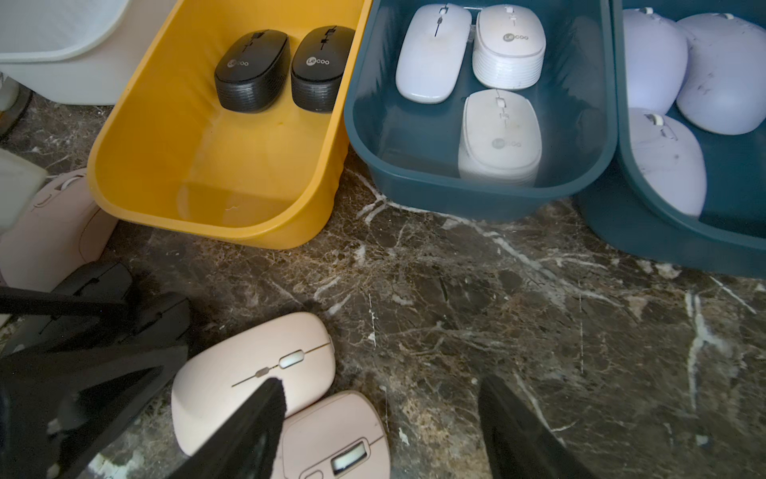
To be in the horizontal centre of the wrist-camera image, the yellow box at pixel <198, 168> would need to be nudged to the right.
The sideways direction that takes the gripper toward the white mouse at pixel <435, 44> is right.
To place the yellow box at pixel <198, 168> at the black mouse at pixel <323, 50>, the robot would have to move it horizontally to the right in the image.
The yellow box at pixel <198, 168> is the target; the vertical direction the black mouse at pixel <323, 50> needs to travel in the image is down.
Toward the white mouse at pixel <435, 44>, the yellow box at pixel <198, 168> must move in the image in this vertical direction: up.
